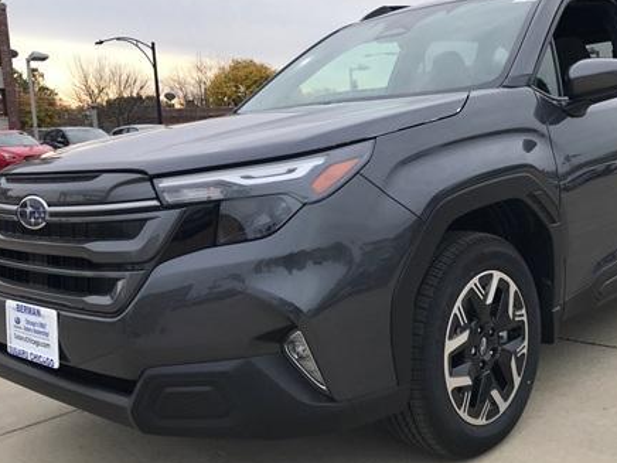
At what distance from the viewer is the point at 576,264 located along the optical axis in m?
3.01

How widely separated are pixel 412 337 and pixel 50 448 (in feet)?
5.57

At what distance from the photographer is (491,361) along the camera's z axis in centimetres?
266

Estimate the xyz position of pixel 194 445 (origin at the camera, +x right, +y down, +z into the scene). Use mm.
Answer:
(-457, 862, 3020)

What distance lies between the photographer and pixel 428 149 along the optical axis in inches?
95.0

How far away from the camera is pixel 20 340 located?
2639mm

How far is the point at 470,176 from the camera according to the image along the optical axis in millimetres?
2504

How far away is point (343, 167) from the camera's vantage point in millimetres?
2227

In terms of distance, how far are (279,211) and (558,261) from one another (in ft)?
4.36

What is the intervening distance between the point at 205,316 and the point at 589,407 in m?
1.80

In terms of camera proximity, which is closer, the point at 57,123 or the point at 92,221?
the point at 92,221

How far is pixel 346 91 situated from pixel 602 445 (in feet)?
6.06

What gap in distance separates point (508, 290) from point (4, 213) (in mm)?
1826

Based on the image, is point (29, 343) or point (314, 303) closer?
point (314, 303)

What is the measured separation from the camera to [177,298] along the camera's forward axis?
214 cm

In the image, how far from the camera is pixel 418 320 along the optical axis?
7.79 feet

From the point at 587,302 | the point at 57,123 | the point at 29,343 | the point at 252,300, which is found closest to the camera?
the point at 252,300

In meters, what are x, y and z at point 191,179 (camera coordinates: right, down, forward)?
(-0.34, -0.15, 2.20)

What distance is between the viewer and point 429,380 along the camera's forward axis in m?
2.37

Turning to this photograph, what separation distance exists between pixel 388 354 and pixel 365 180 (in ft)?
1.78

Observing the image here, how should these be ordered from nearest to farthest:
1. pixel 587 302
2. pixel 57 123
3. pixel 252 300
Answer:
pixel 252 300 < pixel 587 302 < pixel 57 123

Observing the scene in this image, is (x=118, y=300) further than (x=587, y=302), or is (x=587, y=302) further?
(x=587, y=302)

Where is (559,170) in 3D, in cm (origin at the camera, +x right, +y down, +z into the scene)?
(100, -24, 288)
